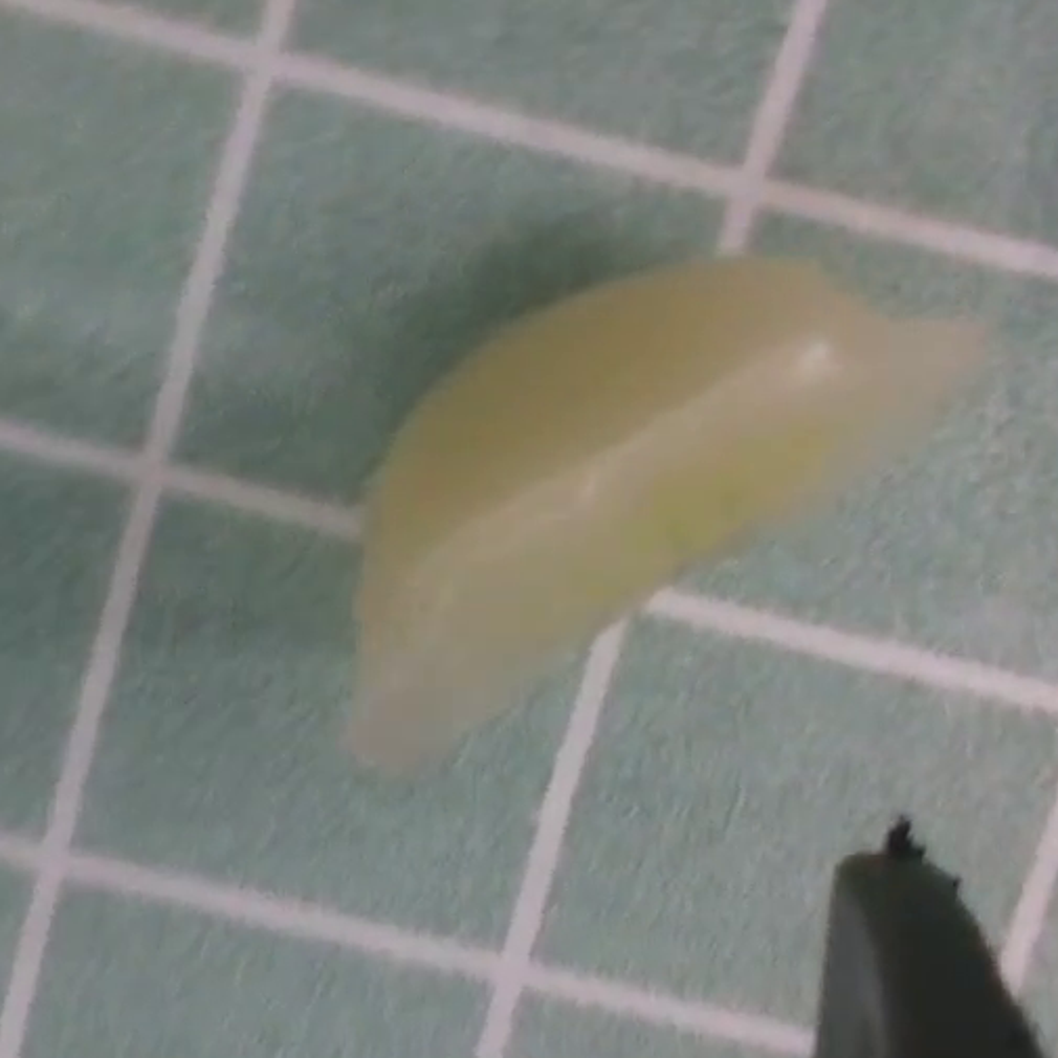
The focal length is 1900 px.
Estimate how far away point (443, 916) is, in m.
0.192
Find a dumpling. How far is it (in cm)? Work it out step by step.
Position in the image: (621, 485)
Endpoints: (519, 318), (687, 571)
Size in pixels = √((687 - 519)² + (571 - 318)²) = 304 px
Real size ≈ 2.7 cm
Distance from the camera = focal length · real size / size in pixels = 1900 · 2.7 / 304 = 16.9 cm
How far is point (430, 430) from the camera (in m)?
0.168
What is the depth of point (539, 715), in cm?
18.9
